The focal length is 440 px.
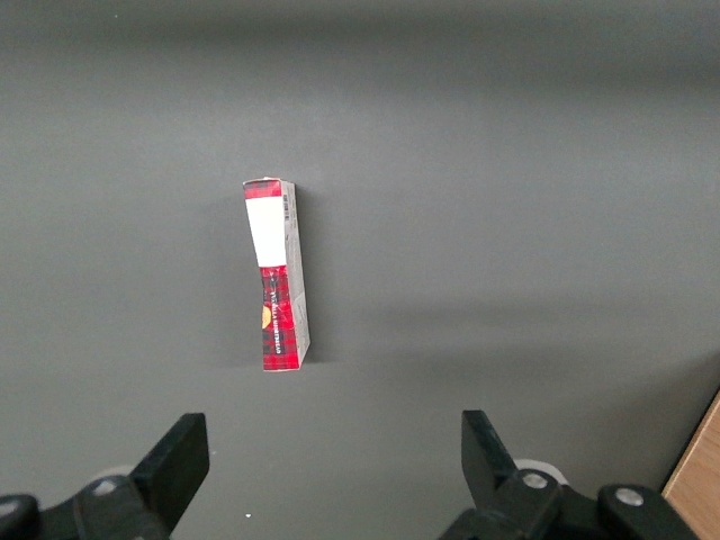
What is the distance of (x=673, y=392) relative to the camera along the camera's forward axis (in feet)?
1.869

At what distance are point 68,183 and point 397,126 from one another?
0.394 m

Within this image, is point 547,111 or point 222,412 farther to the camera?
point 222,412

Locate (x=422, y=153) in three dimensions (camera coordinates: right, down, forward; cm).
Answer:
(6.9, -14.2, 50.7)

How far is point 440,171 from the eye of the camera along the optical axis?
1.676 feet

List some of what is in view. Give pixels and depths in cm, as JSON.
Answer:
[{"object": "red-and-grey carton", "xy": [278, 276], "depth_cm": 46.9}]

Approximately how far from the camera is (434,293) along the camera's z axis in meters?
0.541

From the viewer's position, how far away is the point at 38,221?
52.0cm

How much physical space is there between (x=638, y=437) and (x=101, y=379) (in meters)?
0.716

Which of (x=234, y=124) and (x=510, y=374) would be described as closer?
(x=234, y=124)

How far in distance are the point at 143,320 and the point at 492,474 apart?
0.538m

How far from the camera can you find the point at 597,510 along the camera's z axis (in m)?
0.094

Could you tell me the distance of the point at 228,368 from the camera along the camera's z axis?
0.560 metres

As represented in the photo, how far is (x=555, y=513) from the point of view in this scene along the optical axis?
0.298ft

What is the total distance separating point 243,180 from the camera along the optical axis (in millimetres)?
525

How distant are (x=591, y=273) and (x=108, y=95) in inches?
23.95

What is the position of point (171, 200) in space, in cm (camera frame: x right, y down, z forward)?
(-22.8, -8.9, 51.7)
